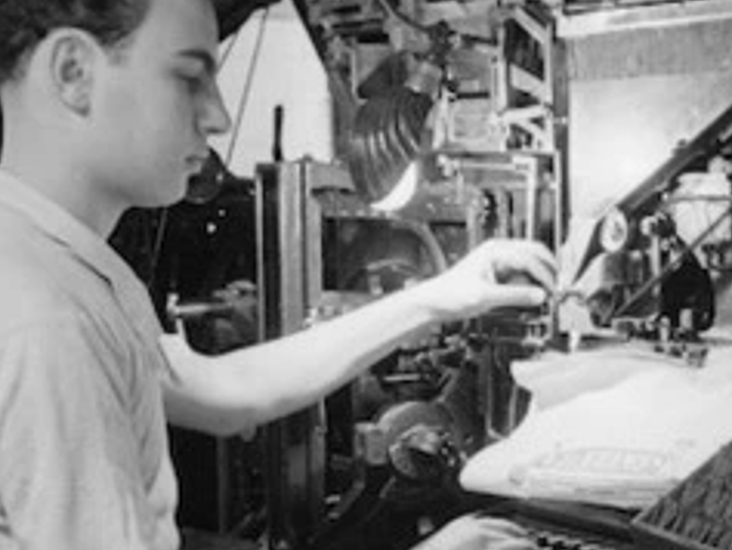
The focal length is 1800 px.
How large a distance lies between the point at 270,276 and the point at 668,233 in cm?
71

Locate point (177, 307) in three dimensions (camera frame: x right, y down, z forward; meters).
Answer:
(-0.36, 0.06, 3.39)

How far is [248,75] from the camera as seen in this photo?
5198mm

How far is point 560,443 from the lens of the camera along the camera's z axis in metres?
2.29

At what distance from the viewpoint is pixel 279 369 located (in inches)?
101

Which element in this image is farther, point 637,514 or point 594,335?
point 594,335

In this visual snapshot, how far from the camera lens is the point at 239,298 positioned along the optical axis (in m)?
3.50

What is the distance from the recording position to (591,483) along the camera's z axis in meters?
2.23

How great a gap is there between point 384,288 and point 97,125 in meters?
1.08

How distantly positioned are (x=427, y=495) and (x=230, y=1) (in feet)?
6.15

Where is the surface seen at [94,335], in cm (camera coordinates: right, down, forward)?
(-27, 6, 177)

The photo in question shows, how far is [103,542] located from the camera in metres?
1.71

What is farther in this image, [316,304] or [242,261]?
[242,261]

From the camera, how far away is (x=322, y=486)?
2.94 metres

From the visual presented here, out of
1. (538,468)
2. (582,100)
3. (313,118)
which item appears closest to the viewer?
(538,468)

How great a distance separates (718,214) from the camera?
254cm

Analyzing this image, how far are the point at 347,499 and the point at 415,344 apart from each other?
0.27 meters

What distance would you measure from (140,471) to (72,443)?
4.6 inches

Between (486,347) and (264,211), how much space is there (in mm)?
451

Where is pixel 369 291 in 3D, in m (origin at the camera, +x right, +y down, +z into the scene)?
(0.00, 0.03, 2.97)

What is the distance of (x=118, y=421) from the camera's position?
1.76 meters

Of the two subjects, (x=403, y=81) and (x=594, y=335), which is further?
(x=403, y=81)

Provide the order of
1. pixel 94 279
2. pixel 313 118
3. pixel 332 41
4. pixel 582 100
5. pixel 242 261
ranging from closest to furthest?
pixel 94 279 < pixel 582 100 < pixel 332 41 < pixel 242 261 < pixel 313 118
